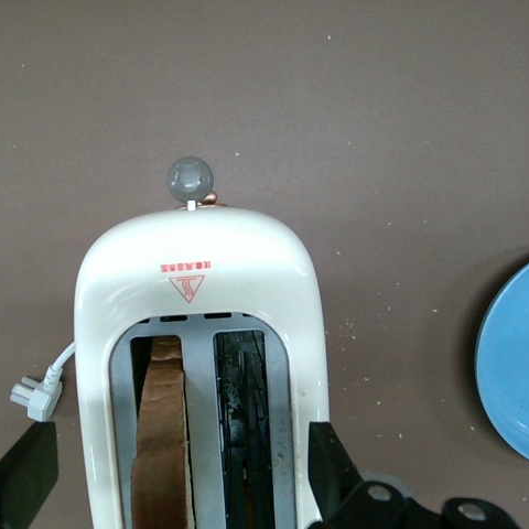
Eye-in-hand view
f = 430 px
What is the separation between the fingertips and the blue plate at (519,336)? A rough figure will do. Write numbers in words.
thirty-four centimetres
